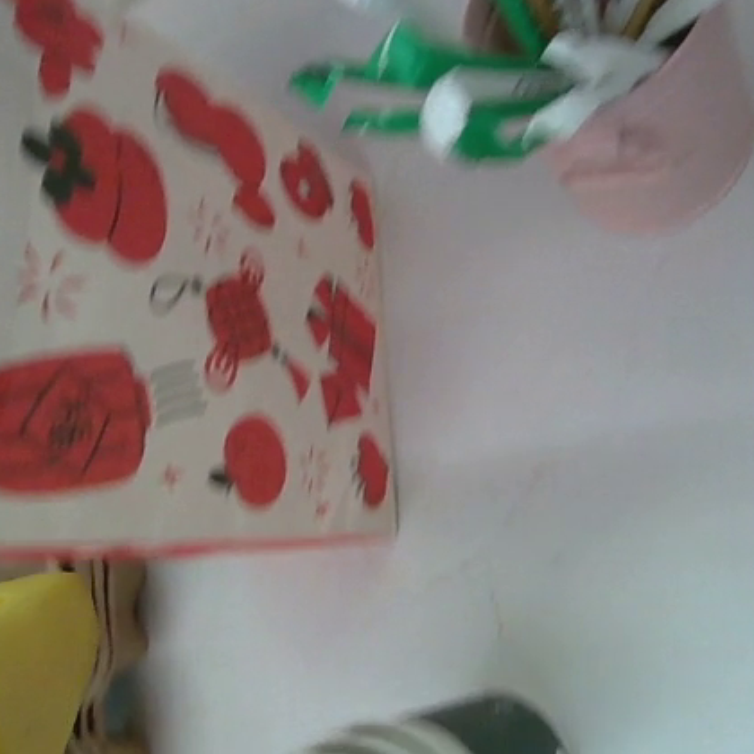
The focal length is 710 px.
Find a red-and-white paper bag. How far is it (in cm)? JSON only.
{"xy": [115, 271], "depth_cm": 24.1}
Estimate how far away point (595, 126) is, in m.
0.24
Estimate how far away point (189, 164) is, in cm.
28.3
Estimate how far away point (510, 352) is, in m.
0.36
